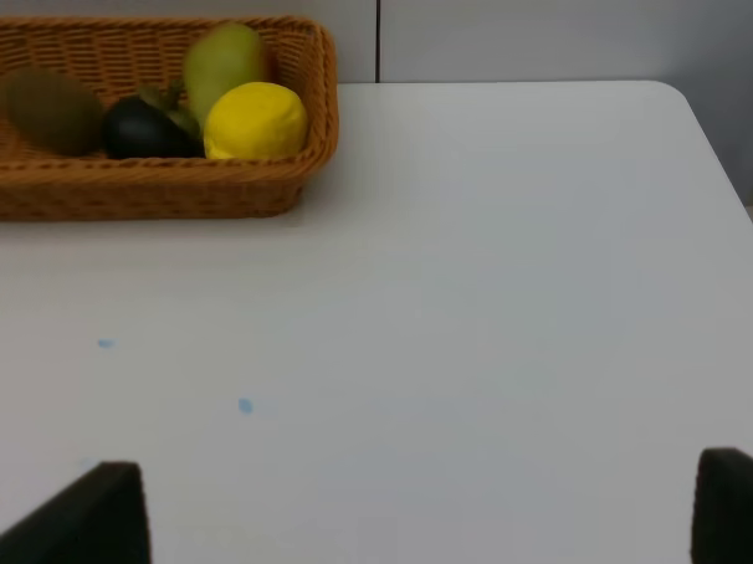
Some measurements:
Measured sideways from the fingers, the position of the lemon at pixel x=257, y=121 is 4 inches to the left.
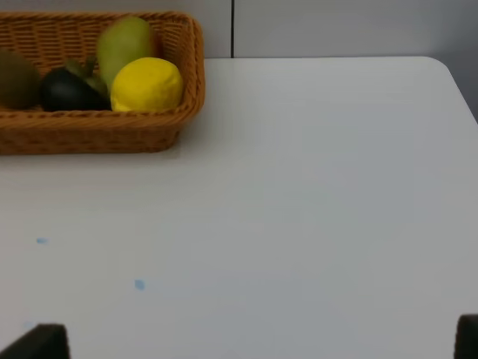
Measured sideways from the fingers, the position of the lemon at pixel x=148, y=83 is 4 inches to the left.
